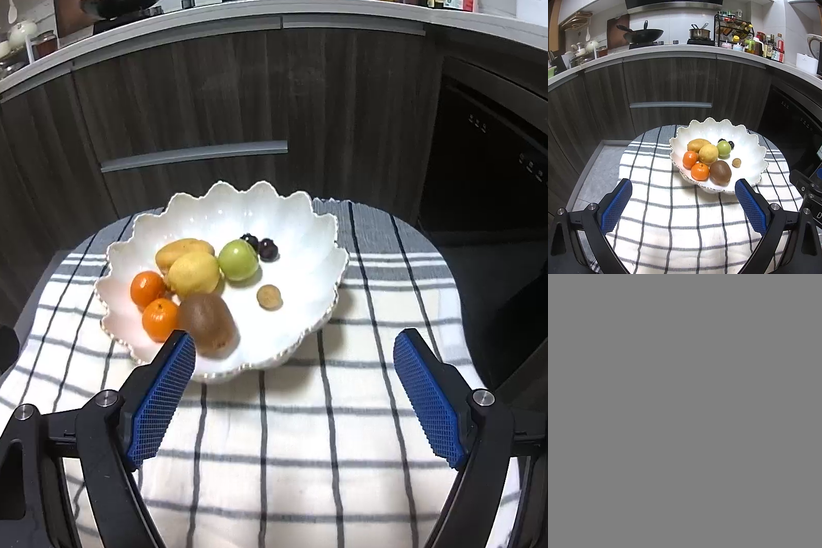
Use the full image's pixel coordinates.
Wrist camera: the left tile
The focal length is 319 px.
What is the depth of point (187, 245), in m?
0.383
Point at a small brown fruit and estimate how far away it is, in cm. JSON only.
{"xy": [269, 296], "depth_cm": 33.9}
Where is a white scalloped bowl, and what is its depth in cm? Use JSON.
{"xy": [305, 233], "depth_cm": 39.5}
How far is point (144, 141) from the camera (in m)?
0.798
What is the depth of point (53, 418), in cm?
6.0
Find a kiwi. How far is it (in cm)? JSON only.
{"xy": [208, 322], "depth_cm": 28.7}
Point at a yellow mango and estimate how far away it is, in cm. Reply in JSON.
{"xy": [181, 251], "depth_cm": 37.4}
